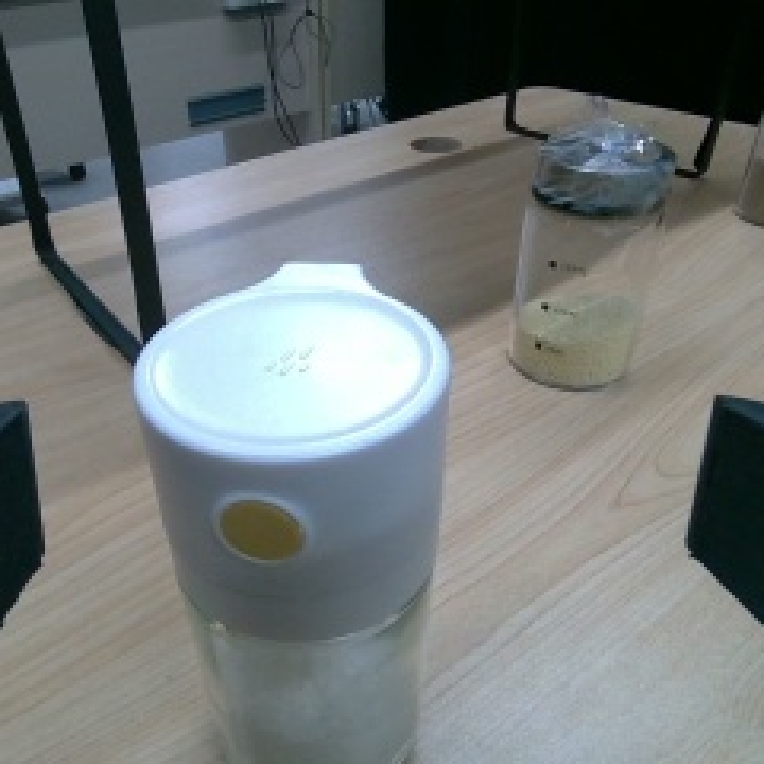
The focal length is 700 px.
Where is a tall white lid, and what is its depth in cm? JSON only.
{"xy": [297, 479], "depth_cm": 13.7}
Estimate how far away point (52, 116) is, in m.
1.56
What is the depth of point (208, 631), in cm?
17.7
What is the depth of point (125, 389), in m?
0.42
